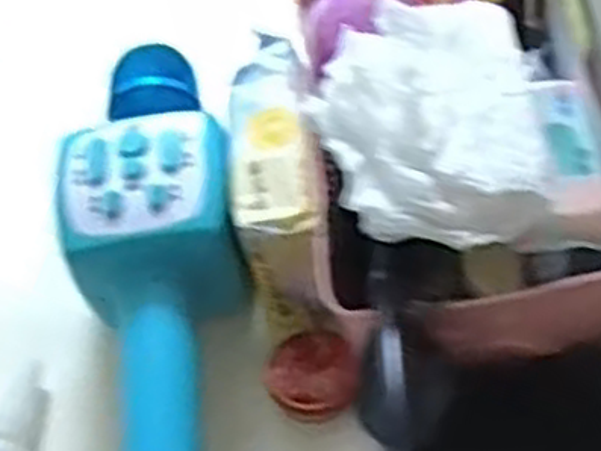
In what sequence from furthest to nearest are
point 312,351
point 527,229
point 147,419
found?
point 312,351 > point 147,419 > point 527,229

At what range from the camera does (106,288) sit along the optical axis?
18.91 inches

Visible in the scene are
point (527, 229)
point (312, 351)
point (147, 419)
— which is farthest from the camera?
point (312, 351)

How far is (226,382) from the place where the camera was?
1.712ft

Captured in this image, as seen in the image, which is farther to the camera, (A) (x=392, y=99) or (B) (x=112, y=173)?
(B) (x=112, y=173)

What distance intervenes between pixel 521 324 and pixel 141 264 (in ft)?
0.539

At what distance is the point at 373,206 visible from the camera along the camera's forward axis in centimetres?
38.5

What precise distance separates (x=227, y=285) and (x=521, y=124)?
160 mm

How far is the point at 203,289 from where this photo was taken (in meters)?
0.481

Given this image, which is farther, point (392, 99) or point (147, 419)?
point (147, 419)

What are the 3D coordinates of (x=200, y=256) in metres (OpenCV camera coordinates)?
(-0.042, 0.013, 0.476)

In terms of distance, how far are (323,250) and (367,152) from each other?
0.161 feet

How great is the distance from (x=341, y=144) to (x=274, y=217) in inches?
2.88

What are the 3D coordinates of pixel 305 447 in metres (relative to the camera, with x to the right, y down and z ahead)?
(0.003, 0.099, 0.484)

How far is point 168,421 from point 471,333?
0.127m

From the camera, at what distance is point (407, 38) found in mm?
428

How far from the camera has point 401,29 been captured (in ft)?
1.405

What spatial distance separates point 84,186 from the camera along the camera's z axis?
484 millimetres

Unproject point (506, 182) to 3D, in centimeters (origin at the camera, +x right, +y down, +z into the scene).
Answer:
(7.6, -1.6, 39.1)

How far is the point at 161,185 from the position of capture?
47.6 cm

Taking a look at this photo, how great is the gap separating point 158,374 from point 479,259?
14.2 centimetres

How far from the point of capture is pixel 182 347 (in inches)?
18.36

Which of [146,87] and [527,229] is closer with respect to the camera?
[527,229]
